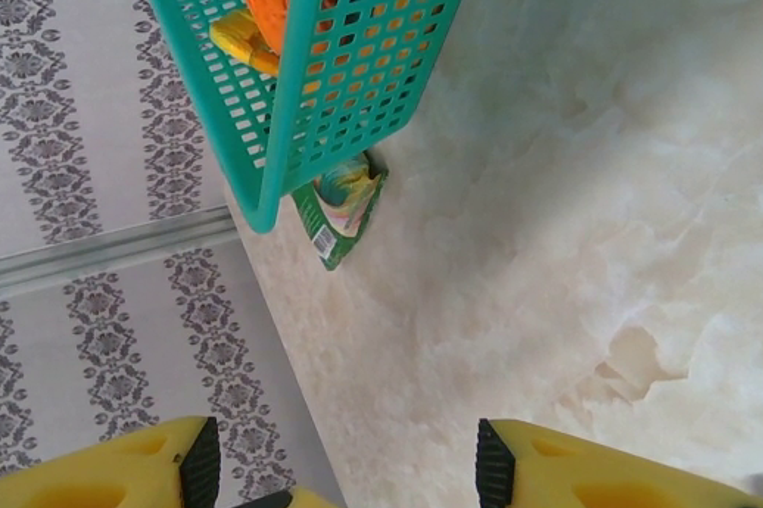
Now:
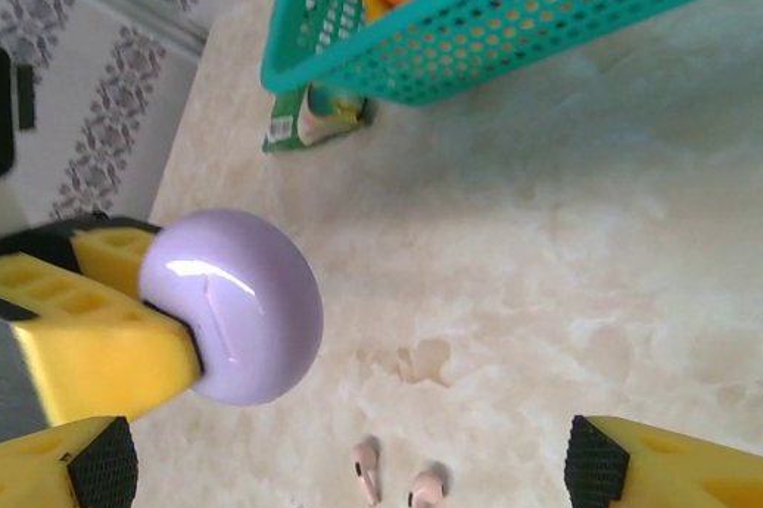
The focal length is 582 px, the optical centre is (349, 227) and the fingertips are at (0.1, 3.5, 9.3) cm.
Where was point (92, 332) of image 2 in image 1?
out of view
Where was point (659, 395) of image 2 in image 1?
out of view
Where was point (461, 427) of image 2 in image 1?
[743, 414]
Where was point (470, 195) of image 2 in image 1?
[523, 156]
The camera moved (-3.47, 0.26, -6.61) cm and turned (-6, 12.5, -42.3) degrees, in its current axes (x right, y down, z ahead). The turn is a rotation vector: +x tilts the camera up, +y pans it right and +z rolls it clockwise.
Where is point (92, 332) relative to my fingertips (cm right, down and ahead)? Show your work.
Same point in image 1: out of view, so can't triangulate
Depth by eye ≈ 12.9 cm
Right of the camera = (x - centre x) * depth / focal length = (92 - 349) * 12.9 / 582 = -5.7 cm
Down from the camera = (y - centre y) * depth / focal length = (332 - 227) * 12.9 / 582 = 2.3 cm
Offset = (right, down, depth) - fingertips = (-5.7, 2.3, 12.9) - (0.1, 3.5, 9.3) = (-5.8, -1.2, 3.6) cm
Between the fingers? no
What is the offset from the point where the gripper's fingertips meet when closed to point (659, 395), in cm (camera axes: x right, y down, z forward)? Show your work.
Same point in image 1: out of view, so can't triangulate
Depth by eye ≈ 23.2 cm
Right of the camera ≈ 12.5 cm
Down from the camera ≈ 6.8 cm
Offset = (right, down, depth) - fingertips = (12.5, 6.8, 23.2) - (0.1, 3.5, 9.3) = (12.4, 3.3, 13.9) cm
Between the fingers? no
